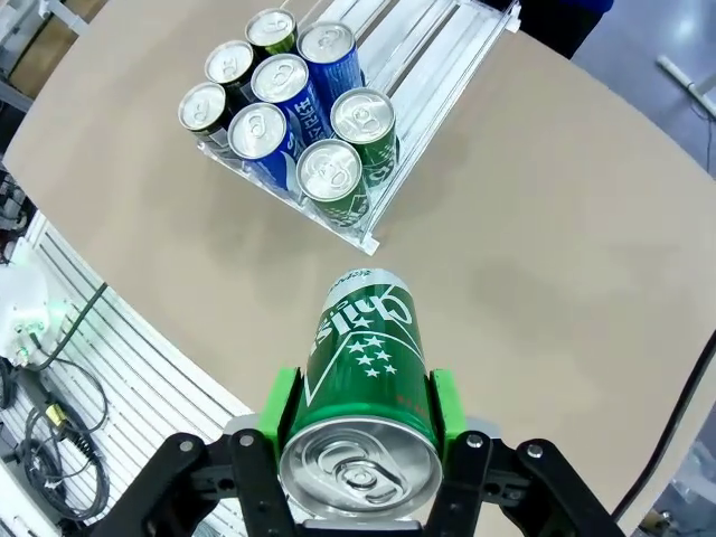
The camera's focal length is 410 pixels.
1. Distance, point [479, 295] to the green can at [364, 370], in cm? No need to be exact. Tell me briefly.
distance from point [479, 295] to the green can at [364, 370] is roughly 33 cm
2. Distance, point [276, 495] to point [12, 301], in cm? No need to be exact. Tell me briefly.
distance from point [276, 495] to point [12, 301] is roughly 74 cm
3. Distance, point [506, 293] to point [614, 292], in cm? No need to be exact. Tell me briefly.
distance from point [506, 293] to point [614, 292] is roughly 14 cm
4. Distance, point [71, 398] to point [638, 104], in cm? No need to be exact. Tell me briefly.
distance from point [71, 398] to point [638, 104] is roughly 211 cm
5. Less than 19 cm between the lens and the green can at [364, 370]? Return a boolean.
True
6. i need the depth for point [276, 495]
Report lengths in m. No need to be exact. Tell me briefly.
The range from the camera to point [276, 495] is 0.09 m.
